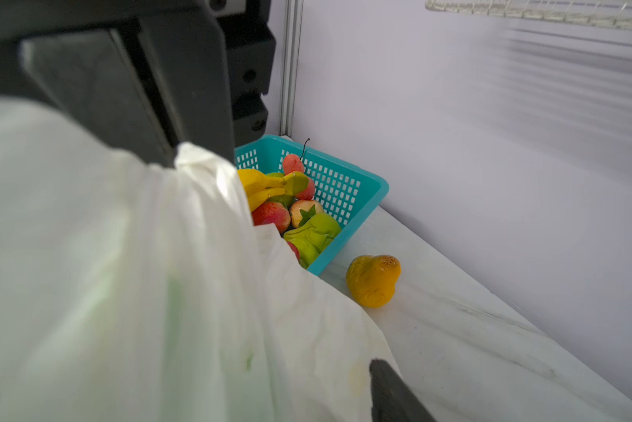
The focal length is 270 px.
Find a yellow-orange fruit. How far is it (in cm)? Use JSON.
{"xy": [372, 281], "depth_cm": 33.5}
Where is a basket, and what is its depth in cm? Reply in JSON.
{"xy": [341, 186], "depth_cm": 46.1}
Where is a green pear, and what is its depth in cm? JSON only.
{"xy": [310, 237], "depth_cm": 38.8}
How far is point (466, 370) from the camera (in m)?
0.313
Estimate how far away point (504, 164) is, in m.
0.372
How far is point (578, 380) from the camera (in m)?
0.315
